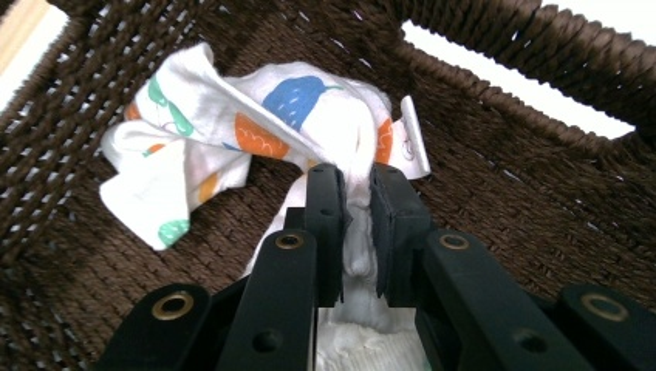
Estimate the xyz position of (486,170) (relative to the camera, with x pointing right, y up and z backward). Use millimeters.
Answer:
(87, 8, -184)

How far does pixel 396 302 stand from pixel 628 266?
6.15 inches

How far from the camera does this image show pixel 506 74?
18.7cm

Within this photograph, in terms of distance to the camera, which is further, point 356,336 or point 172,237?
point 172,237

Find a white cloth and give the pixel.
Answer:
(234, 130)

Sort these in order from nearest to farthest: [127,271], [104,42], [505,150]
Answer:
[505,150] < [104,42] < [127,271]

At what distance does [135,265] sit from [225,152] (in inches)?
3.96

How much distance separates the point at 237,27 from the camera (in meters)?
0.221

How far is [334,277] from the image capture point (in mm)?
83

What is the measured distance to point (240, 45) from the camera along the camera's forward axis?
0.718ft

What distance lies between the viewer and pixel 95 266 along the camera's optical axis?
22.3 cm

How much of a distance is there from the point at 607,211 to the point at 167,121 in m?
0.224

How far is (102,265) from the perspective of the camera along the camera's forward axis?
8.73 inches

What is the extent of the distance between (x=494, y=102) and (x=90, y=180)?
251mm

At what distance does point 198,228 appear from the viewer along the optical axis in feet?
0.697

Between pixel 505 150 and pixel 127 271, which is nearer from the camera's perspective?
pixel 505 150

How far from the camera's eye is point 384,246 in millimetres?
89

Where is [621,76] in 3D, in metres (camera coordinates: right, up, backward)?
(0.068, 0.025, -0.077)
